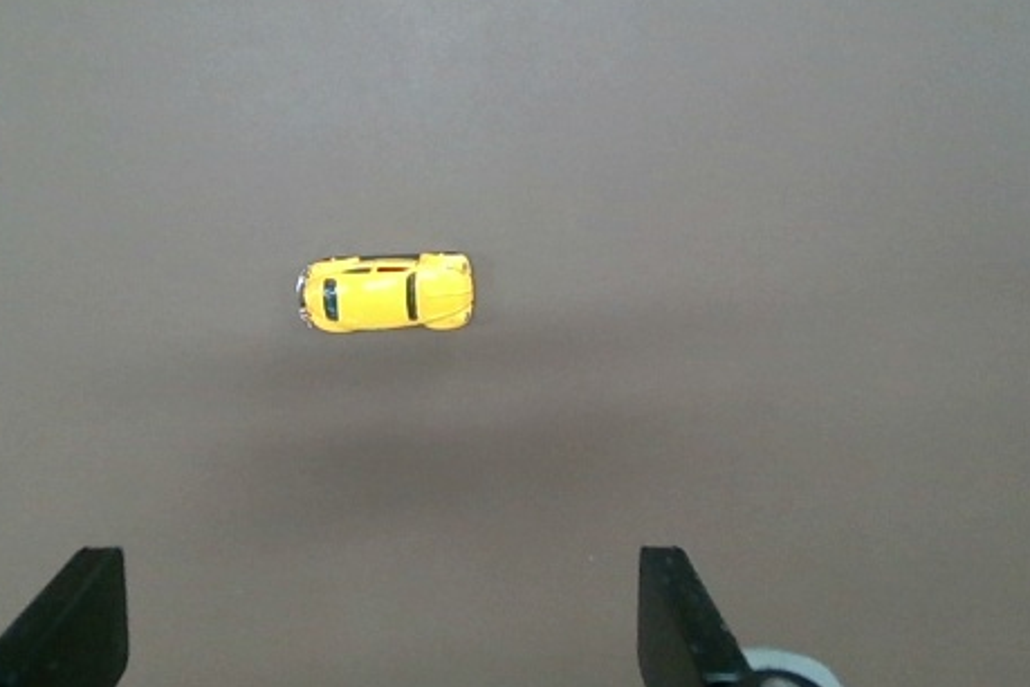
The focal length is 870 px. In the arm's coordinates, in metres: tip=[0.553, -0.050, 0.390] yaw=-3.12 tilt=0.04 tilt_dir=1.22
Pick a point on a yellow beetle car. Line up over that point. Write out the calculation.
Yellow beetle car: at (420, 288)
Where the gripper would land: (433, 254)
Gap right in the picture ≈ -0.007 m
Gap up in the picture ≈ -0.018 m
Picture right, in the arm's axes = (cos(yaw), sin(yaw)) = (cos(-3.12), sin(-3.12)) = (-1.000, -0.022)
Picture up, in the arm's axes = (-sin(yaw), cos(yaw)) = (0.022, -1.000)
Move = gap right * picture right + gap up * picture up = -0.007 * (-1.000, -0.022) + (-0.018) * (0.022, -1.000) = (0.007, 0.018) m
Goal = tip + move = (0.553, -0.050) + (0.007, 0.018) = (0.560, -0.032) m
Distance to move = sqrt(0.007^2 + 0.018^2) = 0.019 m
Already lined up (within 0.02 m)? 0.019 < 0.02, so yes
